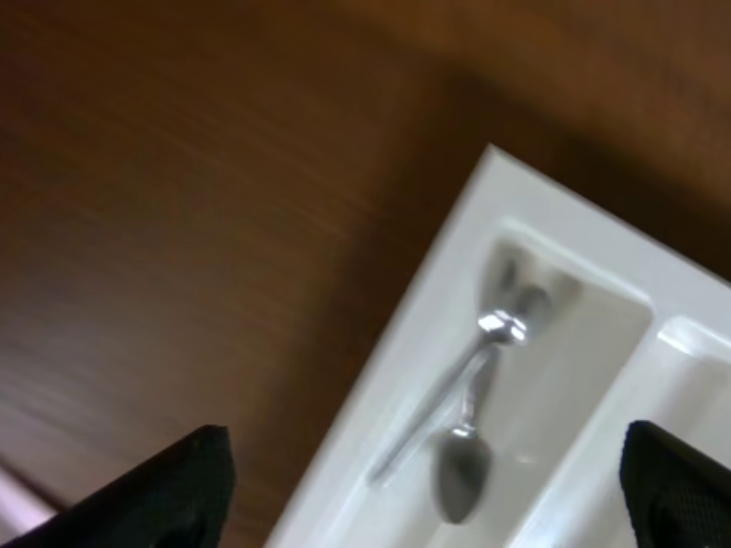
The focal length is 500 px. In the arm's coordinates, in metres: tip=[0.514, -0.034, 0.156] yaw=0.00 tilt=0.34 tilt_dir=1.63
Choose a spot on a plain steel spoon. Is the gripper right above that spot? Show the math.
Plain steel spoon: at (512, 324)
Where the gripper would land: (434, 322)
Gap right in the picture ≈ 0.040 m
Gap up in the picture ≈ -0.010 m
Picture right, in the arm's axes = (cos(yaw), sin(yaw)) = (cos(0.00), sin(0.00)) = (1.000, 0.000)
Picture up, in the arm's axes = (-sin(yaw), cos(yaw)) = (0.000, 1.000)
Move = gap right × picture right + gap up × picture up = 0.040 × (1.000, 0.000) + (-0.010) × (0.000, 1.000) = (0.040, -0.010) m
New position = tip + move = (0.514, -0.034) + (0.040, -0.010) = (0.554, -0.044) m
Length of the move = √(0.040² + (-0.010)²) = 0.041 m
Lined up (within 0.02 m)? 0.041 ≥ 0.02, so no
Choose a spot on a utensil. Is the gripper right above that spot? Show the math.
Utensil: at (462, 457)
Where the gripper would land: (434, 322)
Gap right in the picture ≈ 0.015 m
Gap up in the picture ≈ -0.083 m
Picture right, in the arm's axes = (cos(yaw), sin(yaw)) = (cos(0.00), sin(0.00)) = (1.000, 0.000)
Picture up, in the arm's axes = (-sin(yaw), cos(yaw)) = (0.000, 1.000)
Move = gap right × picture right + gap up × picture up = 0.015 × (1.000, 0.000) + (-0.083) × (0.000, 1.000) = (0.015, -0.083) m
New position = tip + move = (0.514, -0.034) + (0.015, -0.083) = (0.529, -0.117) m
Length of the move = √(0.015² + (-0.083)²) = 0.084 m
Lined up (within 0.02 m)? 0.084 ≥ 0.02, so no
